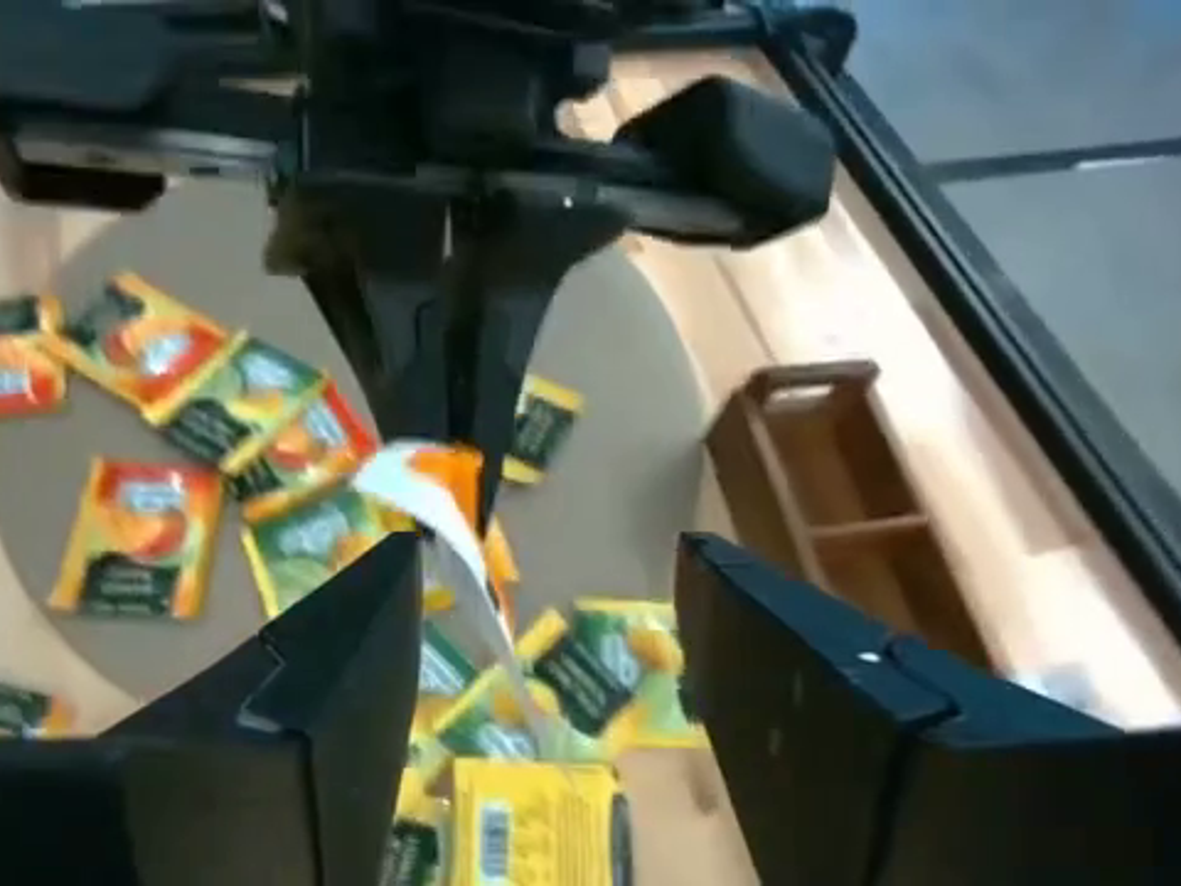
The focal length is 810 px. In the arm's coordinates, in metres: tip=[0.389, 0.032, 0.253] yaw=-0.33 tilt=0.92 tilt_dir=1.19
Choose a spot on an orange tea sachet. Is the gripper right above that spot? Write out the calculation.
Orange tea sachet: at (136, 562)
Where the gripper would land: (478, 822)
Offset right in the picture: about -0.158 m
Offset up in the picture: about 0.107 m
Picture right, in the arm's axes = (cos(yaw), sin(yaw)) = (cos(-0.33), sin(-0.33)) = (0.946, -0.324)
Picture up, in the arm's axes = (-sin(yaw), cos(yaw)) = (0.324, 0.946)
Move = offset right * picture right + offset up * picture up = -0.158 * (0.946, -0.324) + 0.107 * (0.324, 0.946) = (-0.115, 0.152) m
New position = tip + move = (0.389, 0.032) + (-0.115, 0.152) = (0.274, 0.184) m
Distance to move = sqrt((-0.115)^2 + 0.152^2) = 0.191 m
Lined up (within 0.02 m)? 0.191 >= 0.02, so no
